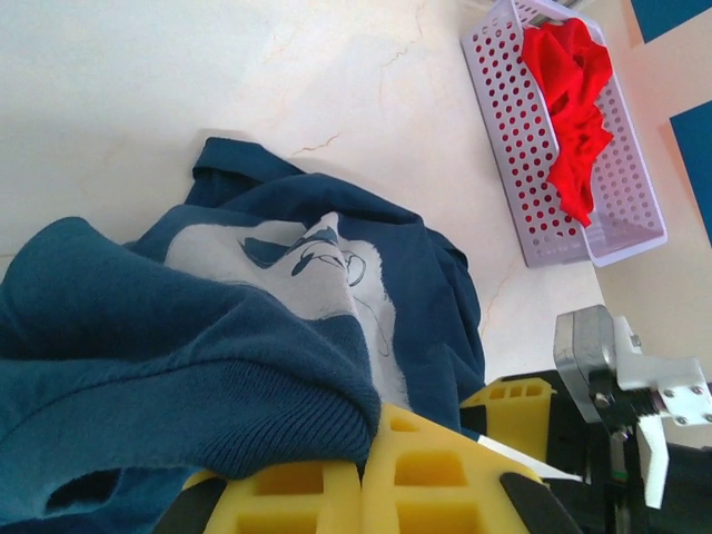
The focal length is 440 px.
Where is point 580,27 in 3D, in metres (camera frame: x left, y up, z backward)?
(-0.303, 0.324, -0.587)

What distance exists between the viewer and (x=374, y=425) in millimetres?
73

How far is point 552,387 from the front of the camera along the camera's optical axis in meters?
0.261

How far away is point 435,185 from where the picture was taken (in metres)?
0.467

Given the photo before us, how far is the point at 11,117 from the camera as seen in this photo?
0.251 metres

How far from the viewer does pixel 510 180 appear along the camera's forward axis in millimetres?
532

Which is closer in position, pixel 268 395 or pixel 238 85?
pixel 268 395

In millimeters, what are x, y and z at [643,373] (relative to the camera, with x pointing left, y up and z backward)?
(-116, -43, -175)

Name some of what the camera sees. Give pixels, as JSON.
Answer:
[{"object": "shirt", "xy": [167, 334]}]

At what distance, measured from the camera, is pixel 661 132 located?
61.2cm

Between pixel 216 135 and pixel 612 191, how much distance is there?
23.55 inches

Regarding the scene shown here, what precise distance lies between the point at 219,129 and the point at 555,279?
45.1cm

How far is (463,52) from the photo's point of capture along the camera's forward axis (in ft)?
1.823

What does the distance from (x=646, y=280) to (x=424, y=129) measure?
43.9 centimetres

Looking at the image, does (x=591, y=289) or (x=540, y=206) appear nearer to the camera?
(x=540, y=206)

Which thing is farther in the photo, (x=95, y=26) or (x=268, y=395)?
(x=95, y=26)

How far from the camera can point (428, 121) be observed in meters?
0.484

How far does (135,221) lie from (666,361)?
0.970 ft
